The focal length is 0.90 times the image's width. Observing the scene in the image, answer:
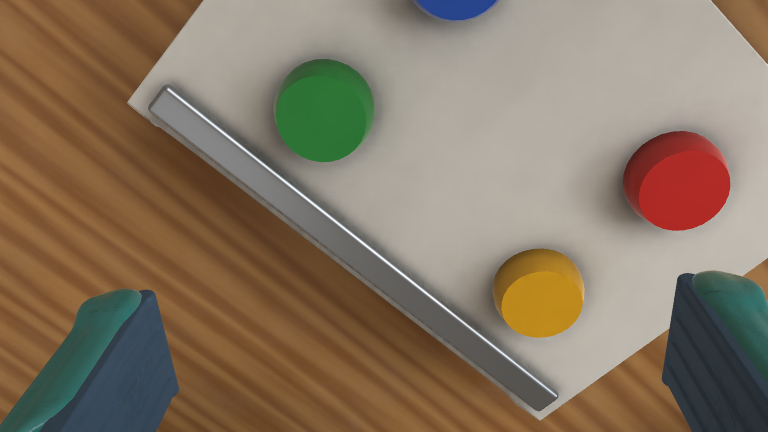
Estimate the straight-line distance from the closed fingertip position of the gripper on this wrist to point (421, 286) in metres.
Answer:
0.24

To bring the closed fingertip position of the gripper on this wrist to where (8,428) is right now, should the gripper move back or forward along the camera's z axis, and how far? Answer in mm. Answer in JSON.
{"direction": "back", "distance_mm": 35}

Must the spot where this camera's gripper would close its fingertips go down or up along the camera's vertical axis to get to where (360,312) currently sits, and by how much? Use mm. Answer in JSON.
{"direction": "down", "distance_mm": 42}

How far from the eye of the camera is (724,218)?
35.4 centimetres

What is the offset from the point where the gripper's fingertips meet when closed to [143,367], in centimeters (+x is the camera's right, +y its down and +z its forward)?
(-4.9, 0.5, -1.0)

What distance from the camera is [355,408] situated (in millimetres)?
502

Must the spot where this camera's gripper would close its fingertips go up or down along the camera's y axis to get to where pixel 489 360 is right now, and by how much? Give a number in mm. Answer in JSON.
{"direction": "down", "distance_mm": 60}

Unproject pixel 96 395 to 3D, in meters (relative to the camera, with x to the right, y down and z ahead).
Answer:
(-0.045, 0.028, 0.108)

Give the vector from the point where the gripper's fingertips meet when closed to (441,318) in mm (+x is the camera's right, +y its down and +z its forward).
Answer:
(26, 34, 249)

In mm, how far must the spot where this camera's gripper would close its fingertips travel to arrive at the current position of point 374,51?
213

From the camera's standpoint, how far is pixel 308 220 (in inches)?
14.12

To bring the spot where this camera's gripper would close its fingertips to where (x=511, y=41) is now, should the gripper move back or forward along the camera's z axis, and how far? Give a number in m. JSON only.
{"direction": "forward", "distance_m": 0.183}

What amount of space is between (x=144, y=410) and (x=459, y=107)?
240 millimetres

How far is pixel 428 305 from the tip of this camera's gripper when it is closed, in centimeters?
24.7

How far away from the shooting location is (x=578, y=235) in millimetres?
362

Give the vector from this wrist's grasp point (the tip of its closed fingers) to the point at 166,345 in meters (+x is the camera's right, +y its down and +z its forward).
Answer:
(-0.048, 0.003, 0.000)

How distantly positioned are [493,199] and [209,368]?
0.25 meters

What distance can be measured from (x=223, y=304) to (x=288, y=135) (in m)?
0.18

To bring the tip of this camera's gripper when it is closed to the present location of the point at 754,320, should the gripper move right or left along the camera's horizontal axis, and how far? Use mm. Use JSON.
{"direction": "right", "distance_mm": 54}

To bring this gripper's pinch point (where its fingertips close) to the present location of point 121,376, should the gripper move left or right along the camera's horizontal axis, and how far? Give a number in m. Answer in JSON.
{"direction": "left", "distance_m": 0.049}
